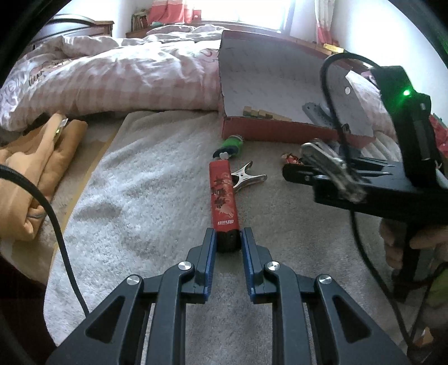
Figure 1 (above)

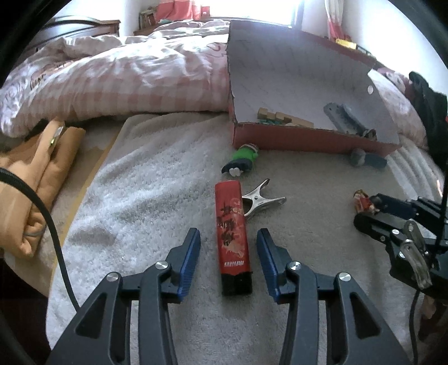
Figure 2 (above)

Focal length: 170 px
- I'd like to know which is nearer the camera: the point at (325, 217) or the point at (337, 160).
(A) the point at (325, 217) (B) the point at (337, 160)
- A
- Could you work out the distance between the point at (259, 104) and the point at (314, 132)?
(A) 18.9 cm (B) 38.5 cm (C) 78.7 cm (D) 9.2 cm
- D
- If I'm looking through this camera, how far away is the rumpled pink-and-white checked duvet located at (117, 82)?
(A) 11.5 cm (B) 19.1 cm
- B
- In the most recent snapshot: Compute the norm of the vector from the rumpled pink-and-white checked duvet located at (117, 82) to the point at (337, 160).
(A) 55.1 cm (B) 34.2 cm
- B
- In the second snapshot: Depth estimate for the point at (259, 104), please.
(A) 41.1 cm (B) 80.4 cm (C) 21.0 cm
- C
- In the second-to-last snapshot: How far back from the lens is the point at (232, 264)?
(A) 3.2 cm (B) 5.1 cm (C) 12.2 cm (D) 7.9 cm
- C
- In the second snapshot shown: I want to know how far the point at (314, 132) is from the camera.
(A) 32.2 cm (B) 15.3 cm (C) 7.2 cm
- B
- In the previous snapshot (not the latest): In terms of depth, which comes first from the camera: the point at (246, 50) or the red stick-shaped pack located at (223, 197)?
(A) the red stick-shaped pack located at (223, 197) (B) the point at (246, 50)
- A
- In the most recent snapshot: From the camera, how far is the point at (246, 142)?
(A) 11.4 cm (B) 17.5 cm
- B
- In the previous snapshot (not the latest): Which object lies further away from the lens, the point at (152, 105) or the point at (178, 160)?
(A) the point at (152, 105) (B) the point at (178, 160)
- A
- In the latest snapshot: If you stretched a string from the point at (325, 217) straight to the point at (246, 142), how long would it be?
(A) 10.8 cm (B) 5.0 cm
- A
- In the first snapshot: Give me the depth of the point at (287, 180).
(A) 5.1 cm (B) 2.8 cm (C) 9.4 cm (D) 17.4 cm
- D
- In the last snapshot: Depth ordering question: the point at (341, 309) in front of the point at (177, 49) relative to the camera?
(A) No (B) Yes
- B
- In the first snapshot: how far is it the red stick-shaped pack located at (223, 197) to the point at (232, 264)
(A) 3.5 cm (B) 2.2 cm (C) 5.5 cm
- C
